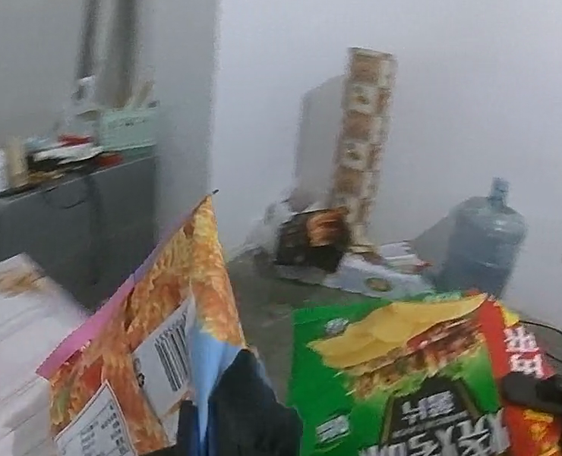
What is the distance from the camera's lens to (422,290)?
5.039 feet

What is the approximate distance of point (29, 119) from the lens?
1209mm

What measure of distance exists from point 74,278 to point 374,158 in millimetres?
1062

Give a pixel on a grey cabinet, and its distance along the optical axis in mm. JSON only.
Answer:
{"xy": [72, 234], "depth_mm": 1123}

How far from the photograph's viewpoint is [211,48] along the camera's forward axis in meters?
1.329

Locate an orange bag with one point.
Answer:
(171, 325)

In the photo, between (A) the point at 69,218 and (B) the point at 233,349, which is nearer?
(B) the point at 233,349

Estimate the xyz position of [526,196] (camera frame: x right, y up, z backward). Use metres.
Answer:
(0.888, 0.145, -1.521)

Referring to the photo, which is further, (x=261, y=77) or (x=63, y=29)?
(x=261, y=77)

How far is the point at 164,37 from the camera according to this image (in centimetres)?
138.9

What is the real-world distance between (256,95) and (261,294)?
2.206 feet

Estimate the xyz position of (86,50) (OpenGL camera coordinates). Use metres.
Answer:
(-0.594, 0.598, -1.344)

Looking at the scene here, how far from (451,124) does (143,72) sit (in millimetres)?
1066

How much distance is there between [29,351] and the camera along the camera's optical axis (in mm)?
384

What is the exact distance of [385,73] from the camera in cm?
149.3

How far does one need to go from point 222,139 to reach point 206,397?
4.642ft

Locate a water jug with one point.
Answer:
(485, 242)

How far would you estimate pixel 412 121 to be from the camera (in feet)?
5.376

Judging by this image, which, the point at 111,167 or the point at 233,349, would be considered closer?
the point at 233,349

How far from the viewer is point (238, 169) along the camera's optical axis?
62.87 inches
